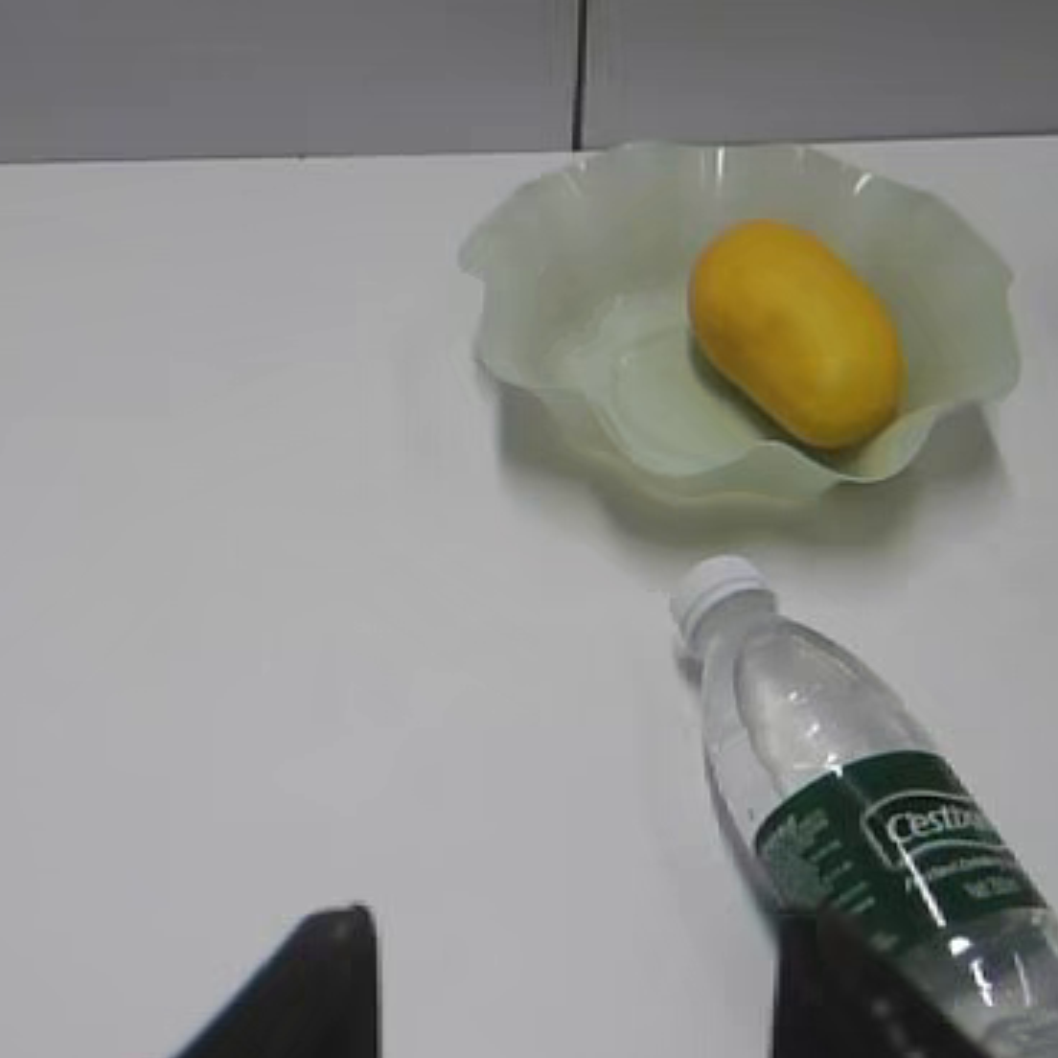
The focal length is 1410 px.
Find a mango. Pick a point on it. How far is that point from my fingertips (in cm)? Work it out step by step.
Where the fingertips would meet: pixel (567, 1005), depth ≈ 12.0 cm
Mango: pixel (786, 317), depth ≈ 52.2 cm
Forward = object depth − fingertip depth = 52.2 − 12.0 = 40.2 cm
Right of the fingertips ≈ 8.8 cm
Down from the fingertips ≈ -14.8 cm
Straight-line distance = √(forward² + right² + down²) = √(40.2² + 8.8² + (-14.8)²) = 43.7 cm
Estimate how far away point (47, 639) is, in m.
0.47
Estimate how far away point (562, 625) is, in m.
0.48
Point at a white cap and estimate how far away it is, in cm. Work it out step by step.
Pixel: (723, 576)
Edge pixels: (674, 616), (751, 566)
Span in the image = √((751 − 674)² + (616 − 566)²) = 92 px
Real span ≈ 2.9 cm
Distance = focal length × real span ÷ span in the image = 1410 × 2.9 ÷ 92 = 44.4 cm
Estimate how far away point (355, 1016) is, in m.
0.11
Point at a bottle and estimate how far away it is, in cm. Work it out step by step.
Pixel: (843, 797)
Edge pixels: (776, 893), (949, 770)
Span in the image = √((949 − 776)² + (893 − 770)²) = 212 px
Real span ≈ 5.8 cm
Distance = focal length × real span ÷ span in the image = 1410 × 5.8 ÷ 212 = 38.6 cm
